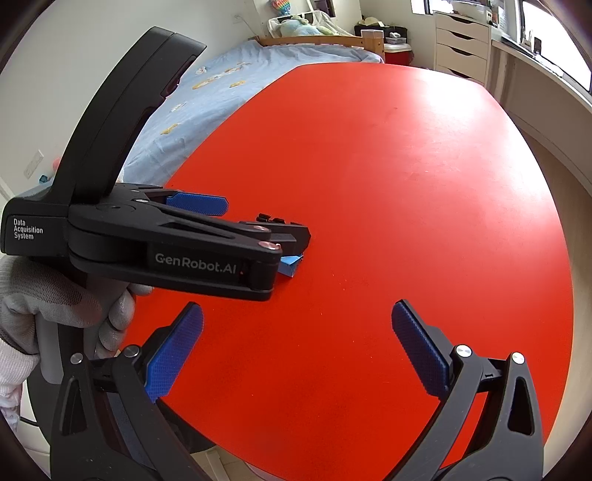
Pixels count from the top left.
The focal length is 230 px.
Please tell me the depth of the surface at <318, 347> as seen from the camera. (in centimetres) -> 13.9 cm
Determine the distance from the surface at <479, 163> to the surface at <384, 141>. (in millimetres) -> 124 mm
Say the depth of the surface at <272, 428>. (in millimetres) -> 112 mm
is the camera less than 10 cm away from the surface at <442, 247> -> No
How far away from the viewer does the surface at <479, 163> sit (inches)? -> 7.6 in
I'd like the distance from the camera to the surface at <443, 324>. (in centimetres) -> 12.5 cm
